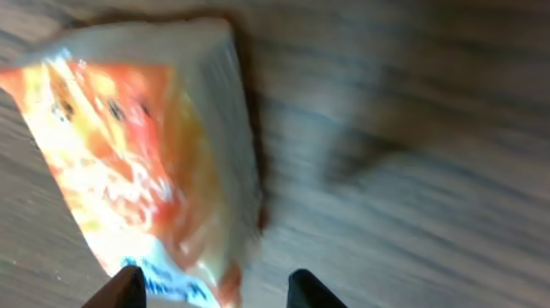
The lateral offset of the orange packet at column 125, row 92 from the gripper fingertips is 2 cm to the left.
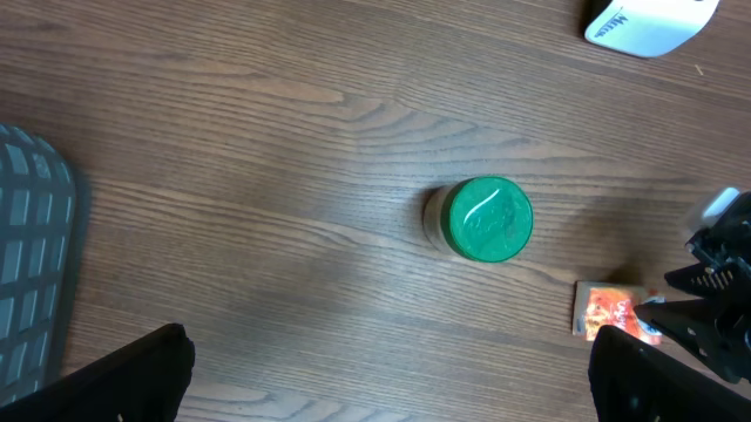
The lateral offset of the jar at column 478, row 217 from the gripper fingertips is 7 cm to the right.
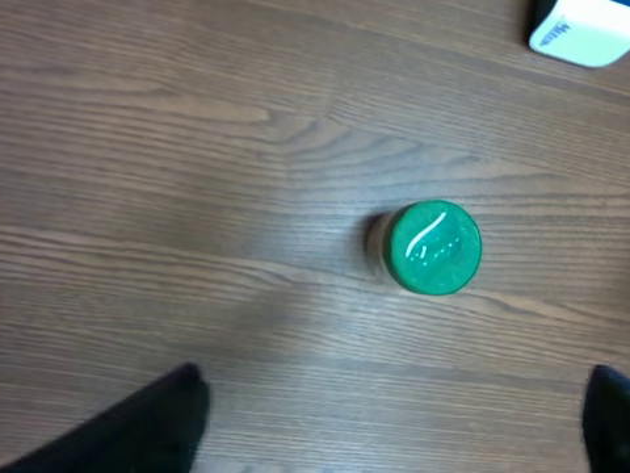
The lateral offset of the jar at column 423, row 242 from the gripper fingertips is 3 cm to the right.
